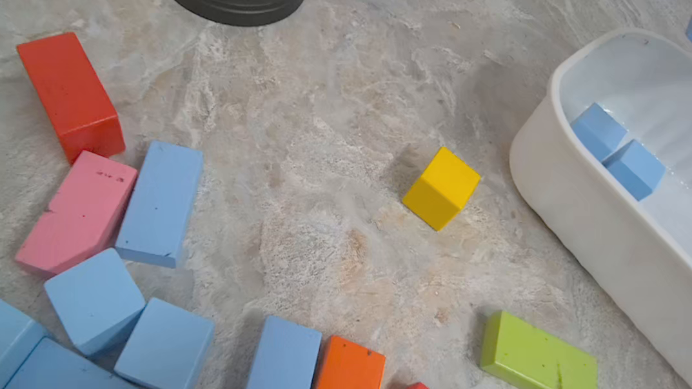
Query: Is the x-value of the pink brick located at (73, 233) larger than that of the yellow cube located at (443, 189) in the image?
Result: No.
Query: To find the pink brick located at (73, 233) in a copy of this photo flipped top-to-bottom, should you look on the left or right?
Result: Left.
